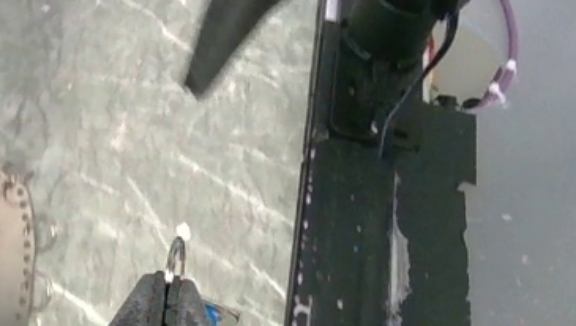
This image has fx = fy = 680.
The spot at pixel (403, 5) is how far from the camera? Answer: ~49.7 cm
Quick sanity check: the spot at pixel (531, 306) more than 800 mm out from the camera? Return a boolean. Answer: False
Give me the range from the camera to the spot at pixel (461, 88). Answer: ~56.3 cm
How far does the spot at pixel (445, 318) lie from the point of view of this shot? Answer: ~44.8 cm
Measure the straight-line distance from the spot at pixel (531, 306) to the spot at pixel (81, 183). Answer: ~31.0 cm
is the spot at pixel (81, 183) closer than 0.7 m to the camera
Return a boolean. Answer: True
